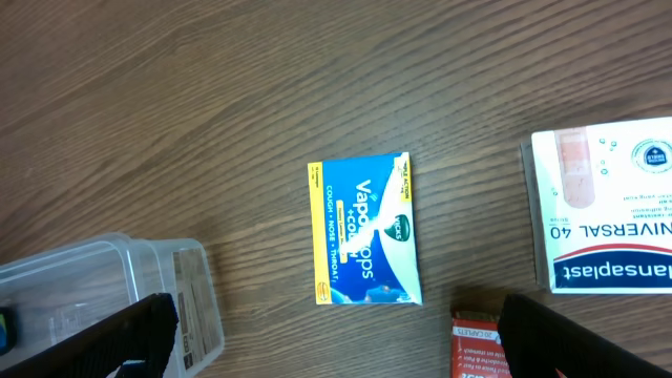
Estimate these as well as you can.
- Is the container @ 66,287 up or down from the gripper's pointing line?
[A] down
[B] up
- A
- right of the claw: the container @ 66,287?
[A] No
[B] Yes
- A
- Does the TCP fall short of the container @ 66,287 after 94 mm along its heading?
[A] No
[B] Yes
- B
